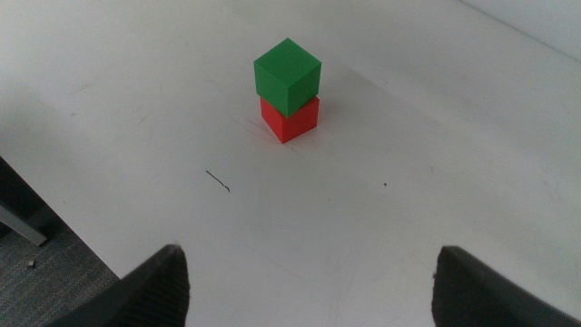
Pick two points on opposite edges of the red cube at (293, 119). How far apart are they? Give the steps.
Actual span ≈ 6.1 cm
Endpoints: (265, 121), (316, 119)
Span in pixels = sqrt((316 - 265)^2 + (121 - 119)^2) = 51 px
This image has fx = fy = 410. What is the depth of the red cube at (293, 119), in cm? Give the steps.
Depth = focal length * actual span / span in pixels = 410 * 6.1 / 51 = 49.0 cm
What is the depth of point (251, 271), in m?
0.403
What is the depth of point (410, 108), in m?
0.514
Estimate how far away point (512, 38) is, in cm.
58.4
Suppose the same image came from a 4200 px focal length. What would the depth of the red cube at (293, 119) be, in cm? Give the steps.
Depth = focal length * actual span / span in pixels = 4200 * 6.1 / 51 = 502.4 cm
